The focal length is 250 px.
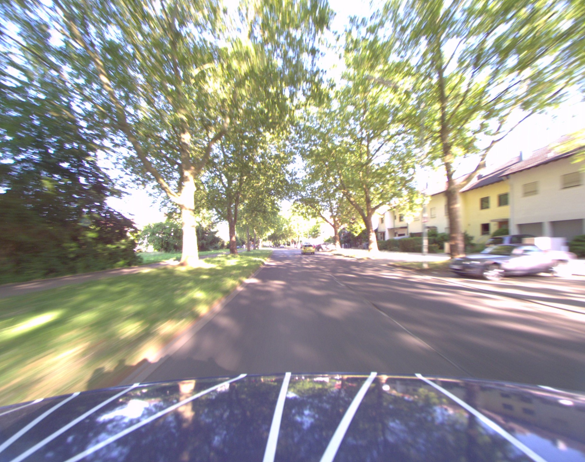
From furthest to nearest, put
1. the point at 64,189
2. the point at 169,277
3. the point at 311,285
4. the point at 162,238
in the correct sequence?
the point at 162,238 > the point at 64,189 > the point at 169,277 > the point at 311,285

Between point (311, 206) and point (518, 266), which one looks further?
point (311, 206)

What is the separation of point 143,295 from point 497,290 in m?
11.1

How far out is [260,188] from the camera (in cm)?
3037

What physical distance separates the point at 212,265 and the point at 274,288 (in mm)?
9857

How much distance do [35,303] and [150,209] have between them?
83.8ft

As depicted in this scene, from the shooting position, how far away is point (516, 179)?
21.8 meters

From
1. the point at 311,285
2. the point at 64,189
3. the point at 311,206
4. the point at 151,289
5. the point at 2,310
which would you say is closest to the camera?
the point at 2,310

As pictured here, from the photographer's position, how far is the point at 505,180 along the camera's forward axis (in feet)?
77.7

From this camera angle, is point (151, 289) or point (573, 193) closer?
point (151, 289)

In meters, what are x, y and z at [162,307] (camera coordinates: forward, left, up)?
(6.11, 3.24, -1.90)

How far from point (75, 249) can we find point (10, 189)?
4.95 meters

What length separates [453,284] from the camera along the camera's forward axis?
30.6ft

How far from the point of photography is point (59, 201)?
1355cm

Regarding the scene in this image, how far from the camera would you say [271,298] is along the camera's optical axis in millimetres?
7534

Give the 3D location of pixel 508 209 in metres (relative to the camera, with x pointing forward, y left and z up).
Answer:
(24.13, -20.13, 1.93)

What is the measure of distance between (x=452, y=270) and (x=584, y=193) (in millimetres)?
15401

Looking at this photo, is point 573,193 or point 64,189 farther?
point 573,193

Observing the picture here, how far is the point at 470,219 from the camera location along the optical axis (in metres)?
28.8

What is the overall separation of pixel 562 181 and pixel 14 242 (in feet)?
106

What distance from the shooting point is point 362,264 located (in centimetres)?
1787

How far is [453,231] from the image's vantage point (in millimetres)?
12635

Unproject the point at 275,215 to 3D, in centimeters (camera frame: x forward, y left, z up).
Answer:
(4875, 328, 294)
